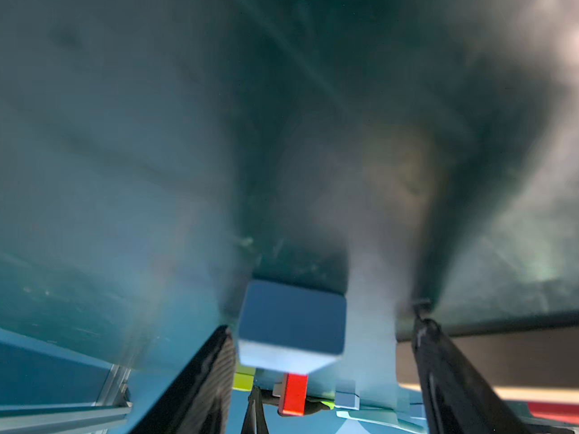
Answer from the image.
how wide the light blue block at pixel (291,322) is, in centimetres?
2.9 cm

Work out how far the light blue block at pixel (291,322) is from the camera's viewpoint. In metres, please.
0.081 m

